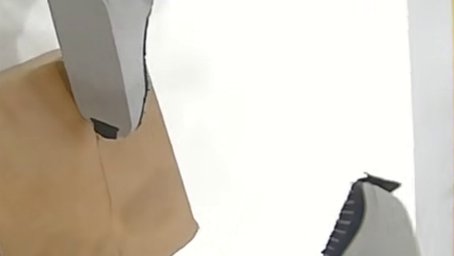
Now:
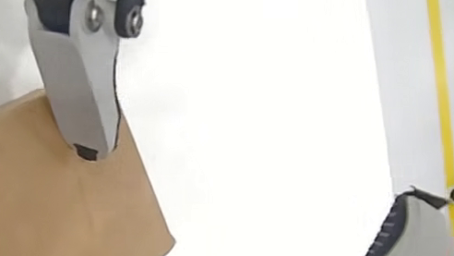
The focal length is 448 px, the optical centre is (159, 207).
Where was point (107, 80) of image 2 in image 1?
[136, 45]
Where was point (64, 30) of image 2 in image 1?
out of view
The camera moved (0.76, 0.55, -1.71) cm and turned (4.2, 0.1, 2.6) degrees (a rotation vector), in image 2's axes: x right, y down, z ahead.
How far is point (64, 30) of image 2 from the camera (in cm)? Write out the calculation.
Same point in image 1: out of view, so can't triangulate
Depth by eye ≈ 12.3 cm
